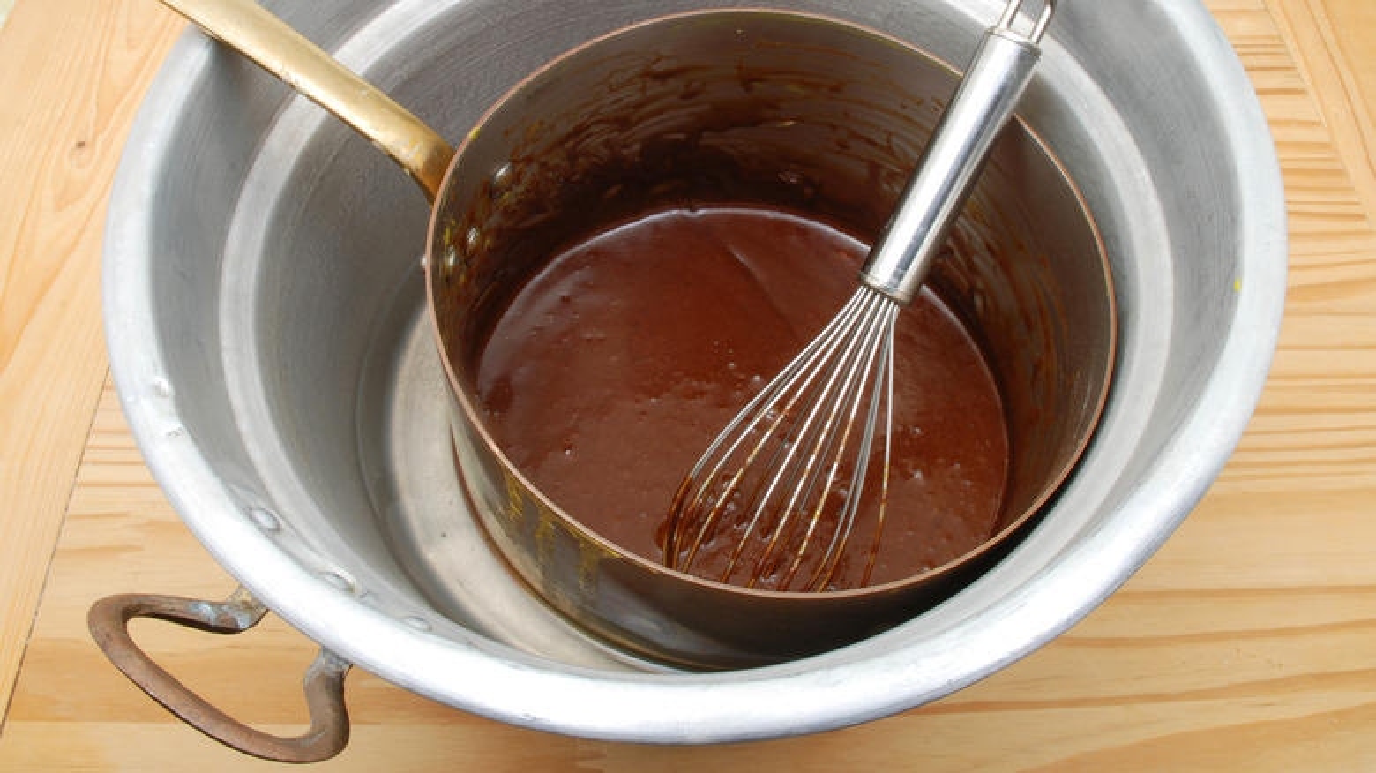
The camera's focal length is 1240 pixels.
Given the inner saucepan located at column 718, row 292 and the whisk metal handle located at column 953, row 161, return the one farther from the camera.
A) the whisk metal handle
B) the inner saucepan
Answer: B)
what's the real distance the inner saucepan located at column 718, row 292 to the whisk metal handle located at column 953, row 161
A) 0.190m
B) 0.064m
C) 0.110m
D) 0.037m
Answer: C)
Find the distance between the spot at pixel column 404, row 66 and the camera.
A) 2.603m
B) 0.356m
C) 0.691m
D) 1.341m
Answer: B)
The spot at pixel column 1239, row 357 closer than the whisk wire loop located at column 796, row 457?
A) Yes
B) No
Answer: A)
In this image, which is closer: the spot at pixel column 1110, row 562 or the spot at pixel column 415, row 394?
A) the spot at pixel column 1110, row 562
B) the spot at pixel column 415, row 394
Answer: A)
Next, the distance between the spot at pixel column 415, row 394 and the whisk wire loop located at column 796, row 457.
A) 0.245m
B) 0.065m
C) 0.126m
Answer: C)
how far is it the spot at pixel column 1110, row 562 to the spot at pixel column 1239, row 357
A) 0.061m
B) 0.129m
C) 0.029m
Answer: A)
